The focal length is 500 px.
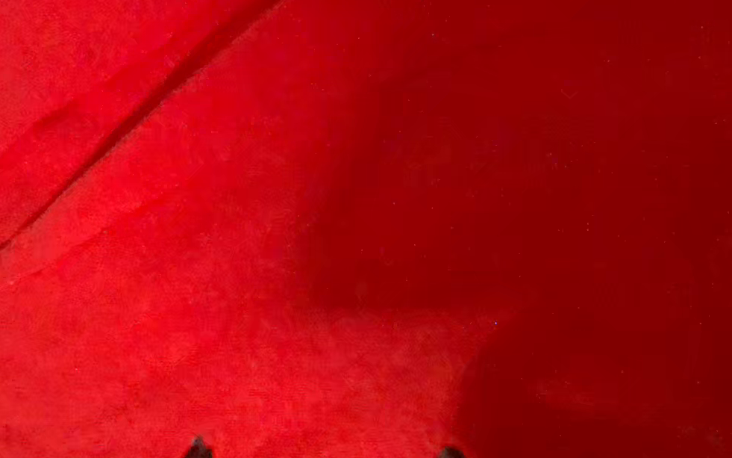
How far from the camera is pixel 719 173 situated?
85 millimetres

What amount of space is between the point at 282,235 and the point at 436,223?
0.122 ft

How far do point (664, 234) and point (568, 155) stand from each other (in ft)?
0.064

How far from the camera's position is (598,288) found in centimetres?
9.6

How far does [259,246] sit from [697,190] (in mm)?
88

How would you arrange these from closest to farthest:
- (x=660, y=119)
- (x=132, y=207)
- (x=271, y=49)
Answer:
(x=660, y=119) < (x=271, y=49) < (x=132, y=207)

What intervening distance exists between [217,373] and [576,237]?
3.69 inches

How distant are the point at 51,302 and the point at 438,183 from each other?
0.130m

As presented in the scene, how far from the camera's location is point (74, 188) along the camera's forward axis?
13.5 centimetres

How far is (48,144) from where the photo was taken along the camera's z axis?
0.459 ft

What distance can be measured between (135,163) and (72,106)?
0.029 metres

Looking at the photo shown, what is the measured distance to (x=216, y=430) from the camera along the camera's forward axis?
5.48 inches

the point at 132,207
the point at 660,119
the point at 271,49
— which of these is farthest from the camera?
the point at 132,207

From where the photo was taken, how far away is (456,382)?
0.111 m

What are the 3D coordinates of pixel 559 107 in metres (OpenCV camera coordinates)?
(0.034, -0.021, 0.091)

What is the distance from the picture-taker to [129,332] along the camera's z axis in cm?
14.4

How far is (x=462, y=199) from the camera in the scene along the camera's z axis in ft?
0.333

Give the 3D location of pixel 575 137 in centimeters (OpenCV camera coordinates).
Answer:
(3.7, -1.6, 9.1)

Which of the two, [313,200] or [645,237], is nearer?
[645,237]

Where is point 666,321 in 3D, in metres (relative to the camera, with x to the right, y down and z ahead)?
(0.051, 0.014, 0.093)

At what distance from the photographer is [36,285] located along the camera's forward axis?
15.7cm

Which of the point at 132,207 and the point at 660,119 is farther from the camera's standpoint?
the point at 132,207

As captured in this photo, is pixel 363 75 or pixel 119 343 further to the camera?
pixel 119 343
